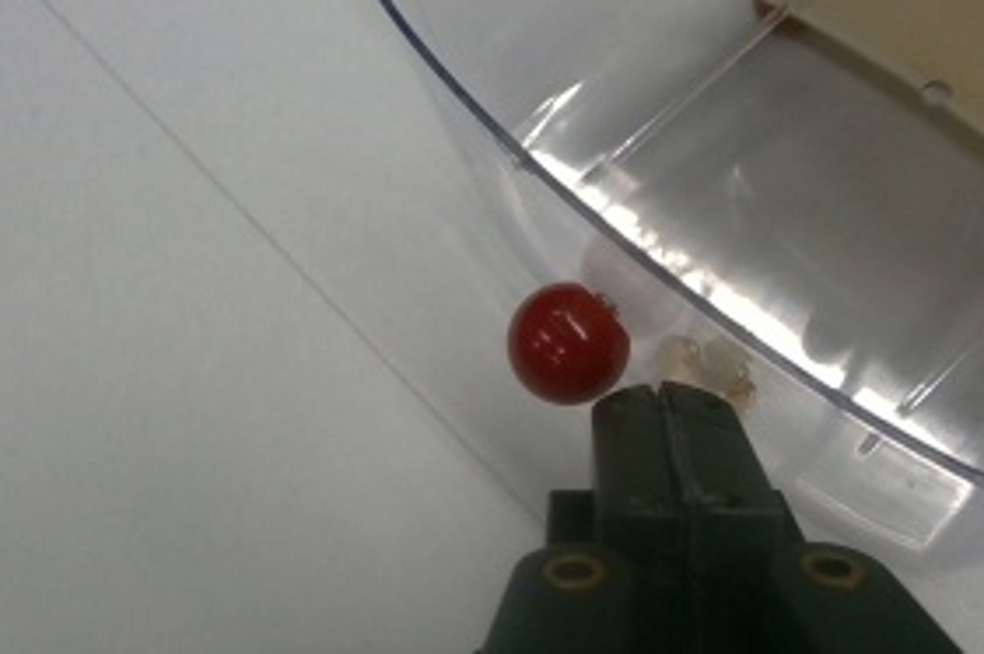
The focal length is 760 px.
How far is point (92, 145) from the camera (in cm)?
18.5
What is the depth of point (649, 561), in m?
0.080
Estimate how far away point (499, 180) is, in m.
0.173
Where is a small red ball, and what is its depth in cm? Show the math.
Pixel: (569, 340)
Opposite edges: (516, 312), (618, 380)
Size in pixels = sqrt((618 - 516)^2 + (380 - 312)^2) = 123 px
Real size ≈ 1.9 cm
Depth = focal length * real size / size in pixels = 760 * 1.9 / 123 = 11.7 cm
